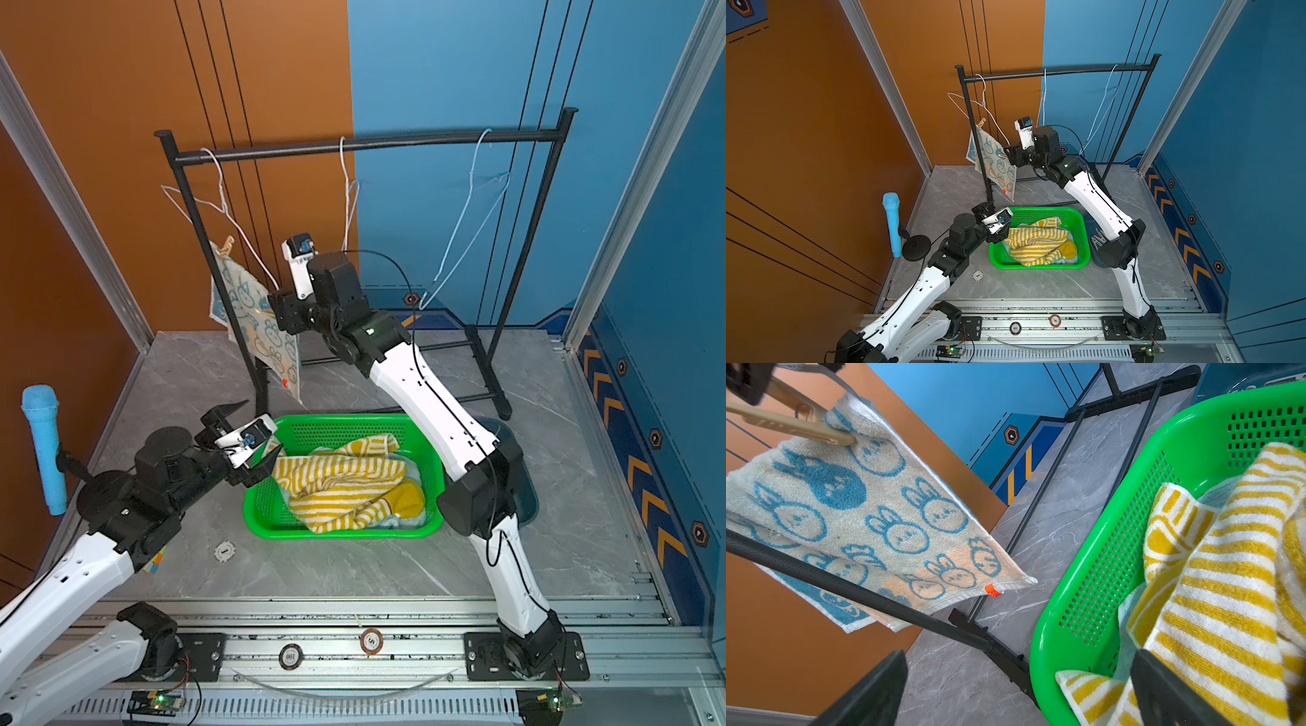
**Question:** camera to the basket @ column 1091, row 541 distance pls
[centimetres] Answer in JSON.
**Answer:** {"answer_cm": 27.5}

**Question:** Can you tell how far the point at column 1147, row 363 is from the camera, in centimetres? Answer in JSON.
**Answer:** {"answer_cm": 56.0}

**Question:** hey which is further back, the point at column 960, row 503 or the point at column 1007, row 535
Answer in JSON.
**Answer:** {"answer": "point at column 1007, row 535"}

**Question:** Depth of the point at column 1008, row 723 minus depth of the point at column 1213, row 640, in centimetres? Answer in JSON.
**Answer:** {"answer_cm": 19.4}

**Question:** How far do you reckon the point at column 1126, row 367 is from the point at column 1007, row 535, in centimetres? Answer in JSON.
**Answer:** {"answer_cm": 53.7}

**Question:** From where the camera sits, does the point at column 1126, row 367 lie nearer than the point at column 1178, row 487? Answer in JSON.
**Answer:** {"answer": false}

